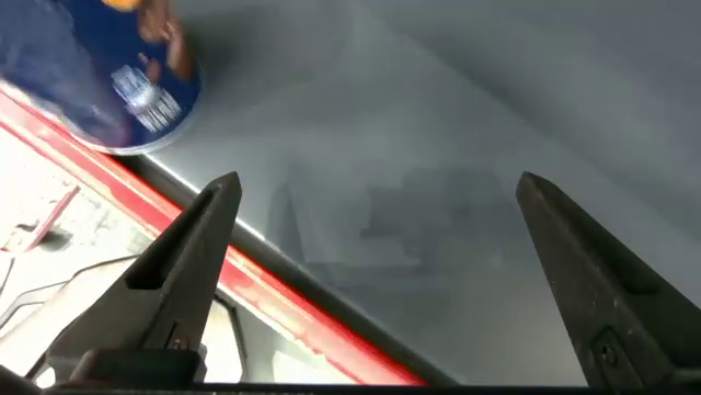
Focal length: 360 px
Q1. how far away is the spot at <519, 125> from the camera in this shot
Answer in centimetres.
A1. 20.6

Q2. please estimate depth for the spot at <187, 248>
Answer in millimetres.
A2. 90

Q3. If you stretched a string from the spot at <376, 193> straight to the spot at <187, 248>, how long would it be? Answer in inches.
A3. 4.3

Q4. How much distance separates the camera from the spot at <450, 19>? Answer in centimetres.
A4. 21.6

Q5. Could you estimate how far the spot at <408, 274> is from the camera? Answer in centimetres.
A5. 17.5

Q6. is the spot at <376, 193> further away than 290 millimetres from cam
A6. No.

